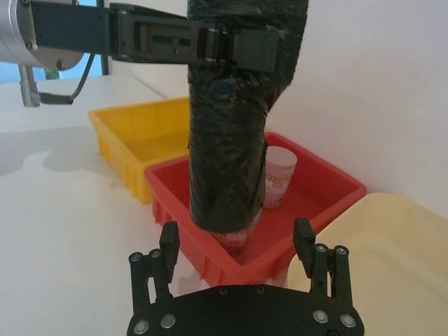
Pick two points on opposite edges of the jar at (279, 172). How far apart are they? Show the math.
True size: about 8.3 cm
Edge pixels: (277, 206), (282, 148)
Apparent size = sqrt((282 - 277)^2 + (206 - 148)^2) = 58 px
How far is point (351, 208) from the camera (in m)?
0.31
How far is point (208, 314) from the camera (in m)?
0.10
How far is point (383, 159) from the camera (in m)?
0.36
